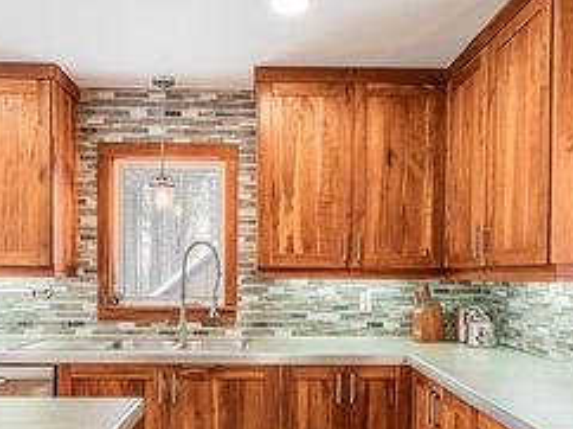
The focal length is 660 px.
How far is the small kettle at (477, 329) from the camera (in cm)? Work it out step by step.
Edges: (477, 305), (477, 347)
Real size ≈ 23.8 cm
Size in the image = 347 - 305 = 42 px
Depth = focal length · real size / size in the image = 660 · 23.8 / 42 = 374.0 cm
